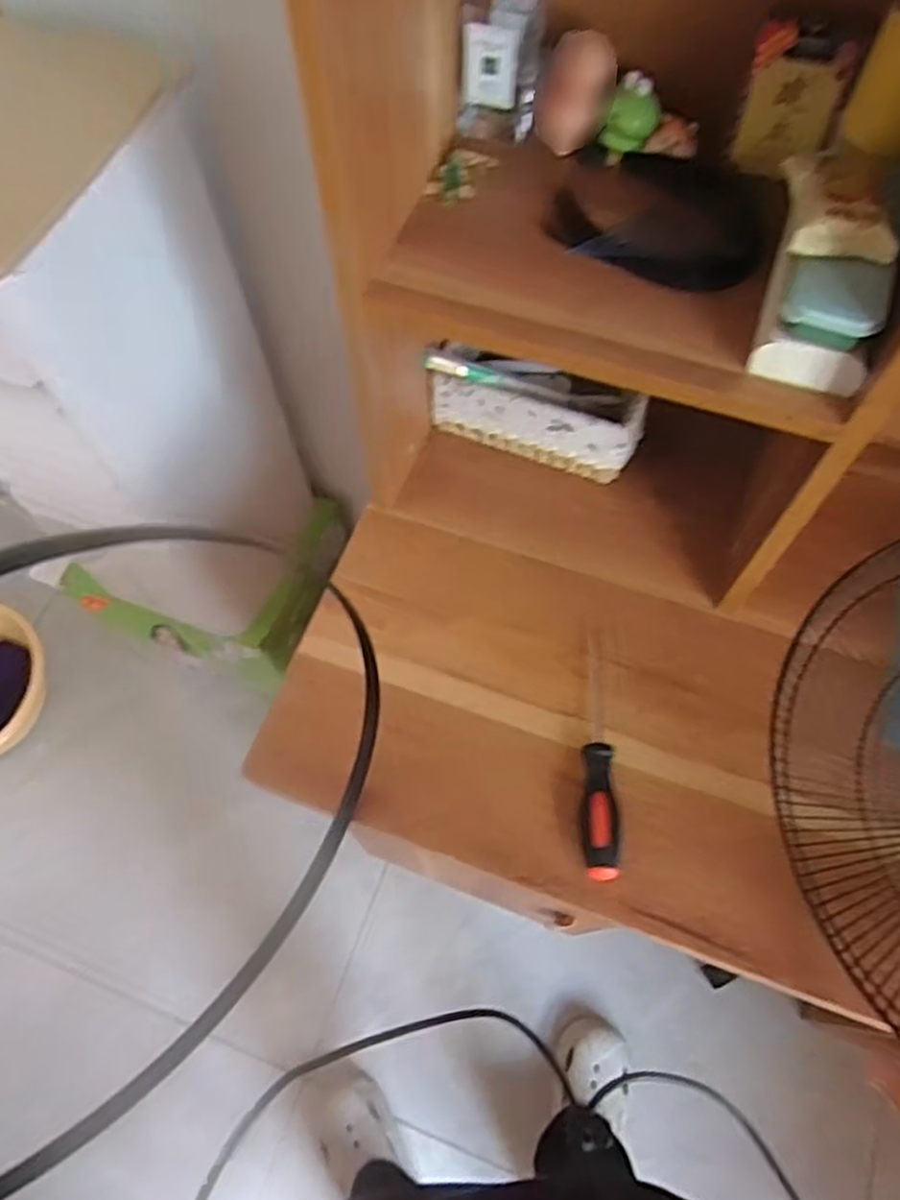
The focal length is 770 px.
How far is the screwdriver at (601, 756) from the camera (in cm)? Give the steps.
Opposite edges: (597, 636), (597, 882)
True span across the view ~ 19.0 cm
Apparent span = 882 - 636 = 246 px
Distance = focal length * true span / apparent span = 770 * 19.0 / 246 = 59.5 cm
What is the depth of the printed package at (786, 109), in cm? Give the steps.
Opposite edges: (803, 59), (769, 177)
True span across the view ~ 7.8 cm
Apparent span = sqrt((803 - 769)**2 + (177 - 59)**2) = 123 px
Distance = focal length * true span / apparent span = 770 * 7.8 / 123 = 48.8 cm
